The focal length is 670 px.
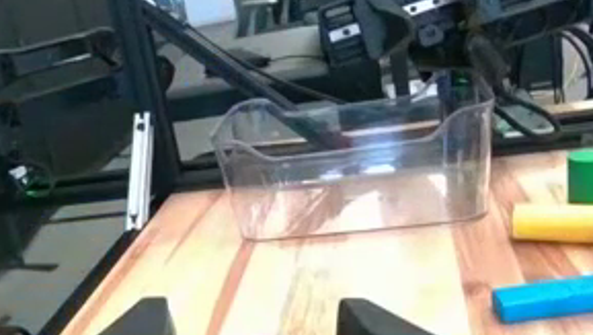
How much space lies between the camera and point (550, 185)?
0.67 metres

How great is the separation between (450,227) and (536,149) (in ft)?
0.66

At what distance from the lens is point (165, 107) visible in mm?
804

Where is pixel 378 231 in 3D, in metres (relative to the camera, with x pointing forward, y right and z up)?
(0.630, 0.073, -0.060)

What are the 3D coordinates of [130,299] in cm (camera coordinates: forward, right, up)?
(57.2, -14.7, -11.6)

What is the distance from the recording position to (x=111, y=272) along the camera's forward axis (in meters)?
0.63

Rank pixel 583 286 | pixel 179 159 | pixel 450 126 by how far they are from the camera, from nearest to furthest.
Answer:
pixel 583 286 → pixel 450 126 → pixel 179 159

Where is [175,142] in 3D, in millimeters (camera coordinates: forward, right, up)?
(825, -151, 30)

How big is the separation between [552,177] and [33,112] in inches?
25.37

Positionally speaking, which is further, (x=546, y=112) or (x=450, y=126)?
(x=546, y=112)

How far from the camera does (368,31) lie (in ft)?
2.04

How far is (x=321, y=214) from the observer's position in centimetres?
63.1

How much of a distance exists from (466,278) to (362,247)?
0.348 feet

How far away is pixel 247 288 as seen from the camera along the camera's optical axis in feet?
1.83

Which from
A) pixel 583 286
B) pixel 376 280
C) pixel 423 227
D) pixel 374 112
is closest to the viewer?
pixel 583 286

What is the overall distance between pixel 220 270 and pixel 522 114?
1.292 feet

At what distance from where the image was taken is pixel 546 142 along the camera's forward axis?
761 millimetres

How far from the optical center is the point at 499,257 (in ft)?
1.80

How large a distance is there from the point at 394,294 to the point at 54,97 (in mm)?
546

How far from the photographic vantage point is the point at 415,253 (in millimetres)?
578

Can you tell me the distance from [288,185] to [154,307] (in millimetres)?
525

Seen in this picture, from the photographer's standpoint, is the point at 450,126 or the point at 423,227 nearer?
the point at 450,126
